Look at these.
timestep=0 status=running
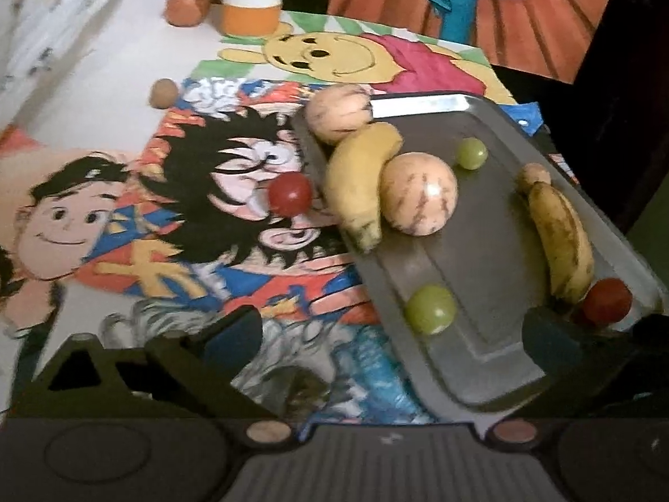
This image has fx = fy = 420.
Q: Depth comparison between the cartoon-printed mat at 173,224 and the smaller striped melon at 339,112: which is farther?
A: The smaller striped melon
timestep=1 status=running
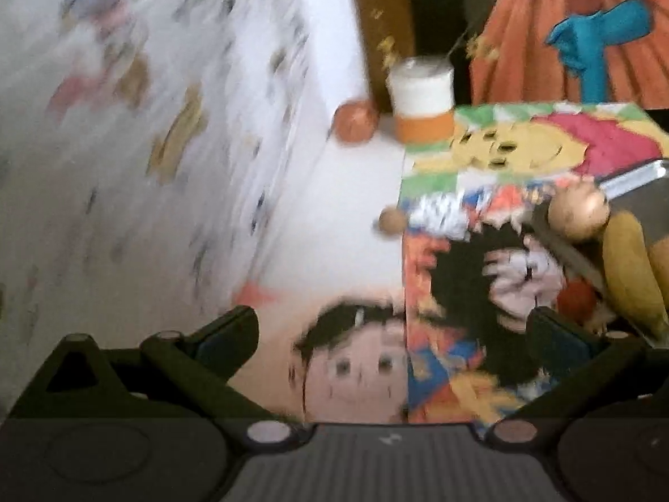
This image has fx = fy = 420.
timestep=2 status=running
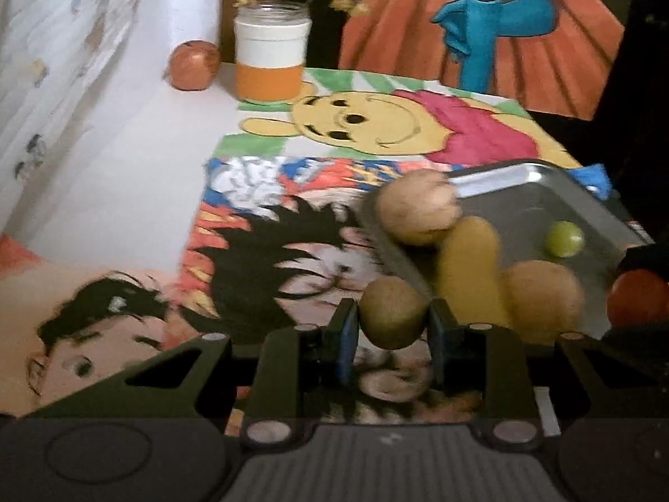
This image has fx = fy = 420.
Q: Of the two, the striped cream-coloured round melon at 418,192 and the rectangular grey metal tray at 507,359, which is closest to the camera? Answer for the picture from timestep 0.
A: The rectangular grey metal tray
